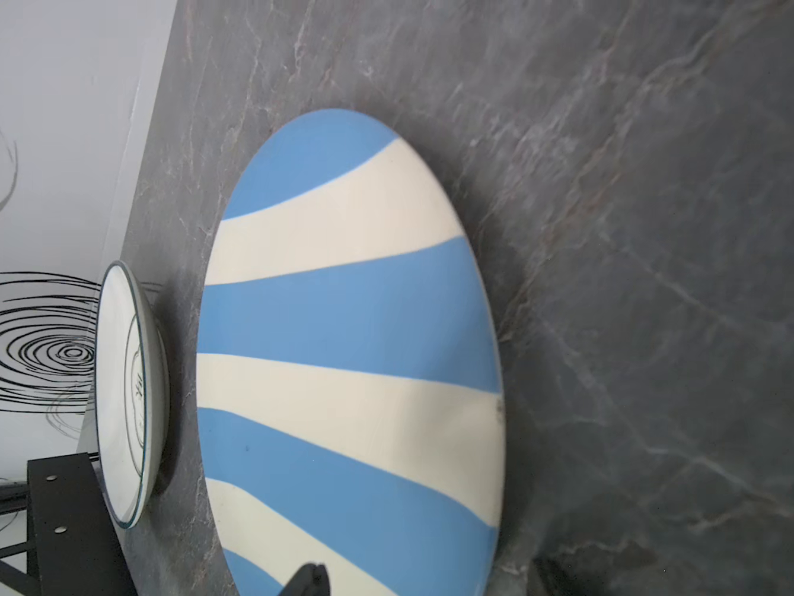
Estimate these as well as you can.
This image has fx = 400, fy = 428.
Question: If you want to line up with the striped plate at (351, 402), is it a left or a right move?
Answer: Hmm, left.

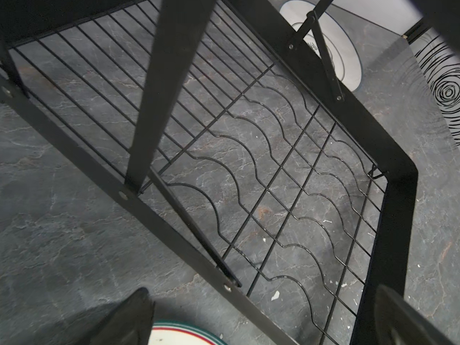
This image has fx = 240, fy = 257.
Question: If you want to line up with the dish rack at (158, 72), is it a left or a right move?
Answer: Hmm, left.

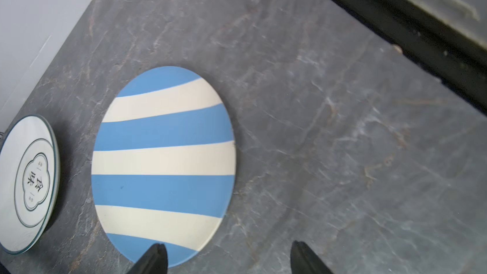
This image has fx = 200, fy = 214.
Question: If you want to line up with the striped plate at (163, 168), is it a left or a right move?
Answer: Hmm, left.

